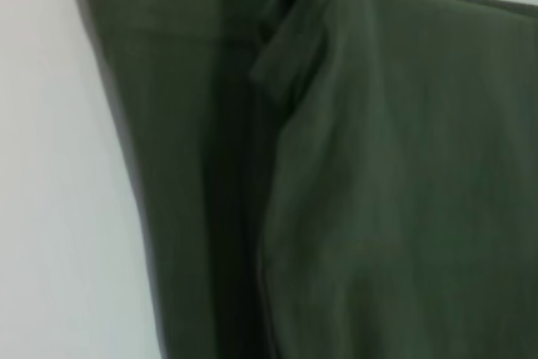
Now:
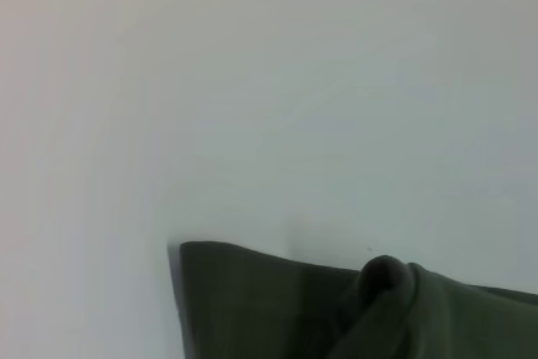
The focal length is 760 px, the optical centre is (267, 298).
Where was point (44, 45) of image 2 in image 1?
out of view
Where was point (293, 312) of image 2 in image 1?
[213, 31]
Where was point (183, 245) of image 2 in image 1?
out of view
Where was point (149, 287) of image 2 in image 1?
[53, 16]
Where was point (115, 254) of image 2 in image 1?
out of view
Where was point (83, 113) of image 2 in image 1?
out of view
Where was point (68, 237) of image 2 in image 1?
out of view
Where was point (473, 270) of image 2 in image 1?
out of view
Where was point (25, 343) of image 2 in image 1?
out of view
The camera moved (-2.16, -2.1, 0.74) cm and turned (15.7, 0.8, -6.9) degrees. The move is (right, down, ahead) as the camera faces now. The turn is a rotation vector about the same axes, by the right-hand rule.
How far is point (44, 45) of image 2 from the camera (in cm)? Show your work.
Match in image 1: out of view, so can't triangulate
Depth ≈ 22.2 cm
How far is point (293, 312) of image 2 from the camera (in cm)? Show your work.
Match in image 1: (213, 31)
Lens distortion: small
Corrected for the turn = (213, 31) rotated by (-15.7, -0.8, 6.9) degrees = (224, 244)
Shift in x = 224 - 293 = -69 px
Pixels from centre = 224 - 267 = -43 px
Depth = (focal length · move right - pixels from centre · move ahead) / shift = (760 · (-2.16) - (-43) · 0.74) / (-69) = (-1641.6 - (-31.82)) / (-69) = -1609.78 / (-69) = 23.3 cm
